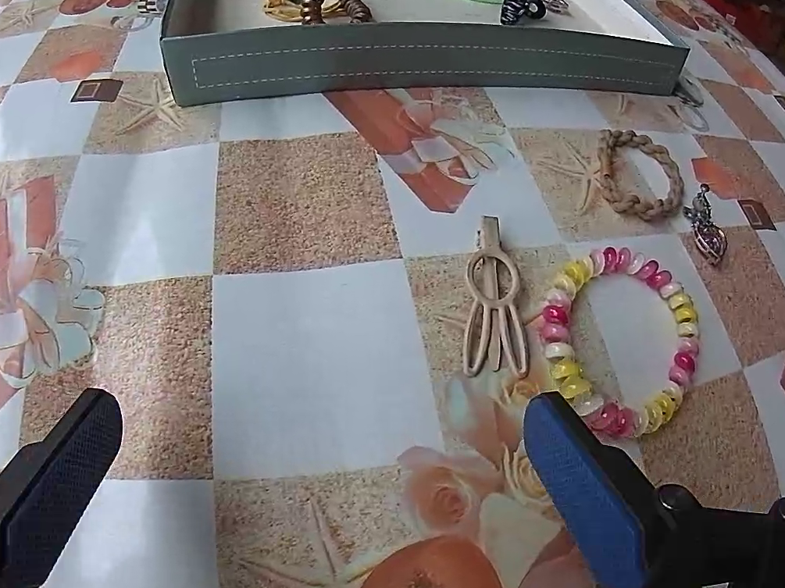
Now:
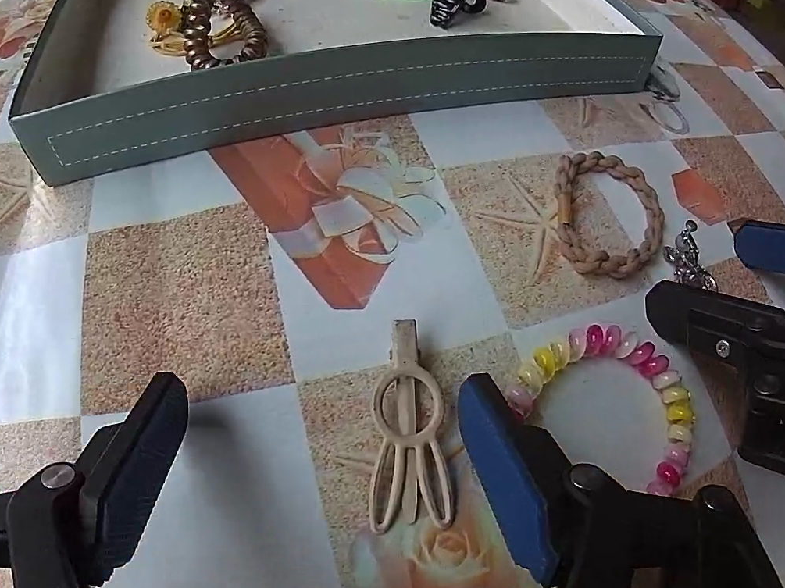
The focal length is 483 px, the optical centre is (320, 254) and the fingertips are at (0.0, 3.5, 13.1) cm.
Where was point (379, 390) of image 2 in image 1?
[471, 263]
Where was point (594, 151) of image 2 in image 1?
[629, 130]
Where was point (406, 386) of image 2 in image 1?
[491, 264]
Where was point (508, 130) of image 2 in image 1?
[561, 108]
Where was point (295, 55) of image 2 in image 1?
[402, 23]
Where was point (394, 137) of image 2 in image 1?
[473, 101]
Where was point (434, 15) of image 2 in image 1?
[503, 16]
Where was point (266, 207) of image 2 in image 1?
[374, 137]
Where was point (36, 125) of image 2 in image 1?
[183, 47]
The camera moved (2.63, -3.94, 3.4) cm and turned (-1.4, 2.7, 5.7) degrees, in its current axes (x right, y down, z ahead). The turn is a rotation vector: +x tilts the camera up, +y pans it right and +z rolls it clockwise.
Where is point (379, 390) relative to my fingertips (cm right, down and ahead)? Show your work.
Match in image 1: (471, 263)
Lens distortion: small
Without the rotation = (471, 263) rotated by (1.4, -2.7, -5.7) degrees = (446, 237)
Shift in y = 237 − 390 = -153 px
Pixels from centre = 237 − 254 = -17 px
Depth = (focal length × move down − pixels from centre × move ahead) ÷ shift = (483 × (-3.94) − (-17) × 3.4) ÷ (-153) = (-1903.02 − (-57.8)) ÷ (-153) = -1845.22 ÷ (-153) = 12.1 cm
Right of the camera = (x − centre x) × depth ÷ focal length = (379 − 320) × 12.1 ÷ 483 = 1.5 cm
Down from the camera = (y − centre y) × depth ÷ focal length = (390 − 254) × 12.1 ÷ 483 = 3.4 cm
Offset = (right, down, depth) − fingertips = (1.5, 3.4, 12.1) − (0.0, 3.5, 13.1) = (1.5, -0.1, -1.0) cm
Between the fingers? yes
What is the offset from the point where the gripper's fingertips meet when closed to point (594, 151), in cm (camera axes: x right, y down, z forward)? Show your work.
Match in image 1: (629, 130)
Lens distortion: too large to triangulate
Estimated depth ≈ 16.7 cm
Right of the camera ≈ 10.9 cm
Down from the camera ≈ -4.1 cm
Offset = (right, down, depth) − fingertips = (10.9, -4.1, 16.7) − (0.0, 3.5, 13.1) = (10.9, -7.6, 3.6) cm
Between the fingers? no
